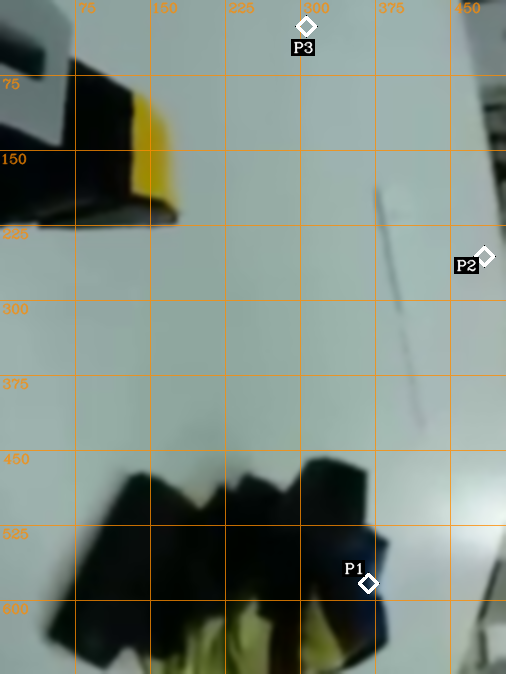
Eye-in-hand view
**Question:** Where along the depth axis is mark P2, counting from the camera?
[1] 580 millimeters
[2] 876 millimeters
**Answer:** [2] 876 millimeters

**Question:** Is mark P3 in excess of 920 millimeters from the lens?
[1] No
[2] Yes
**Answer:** [1] No

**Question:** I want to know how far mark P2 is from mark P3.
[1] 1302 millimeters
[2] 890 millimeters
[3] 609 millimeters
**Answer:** [3] 609 millimeters

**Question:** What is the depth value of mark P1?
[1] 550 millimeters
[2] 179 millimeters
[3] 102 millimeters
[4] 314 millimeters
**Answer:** [4] 314 millimeters

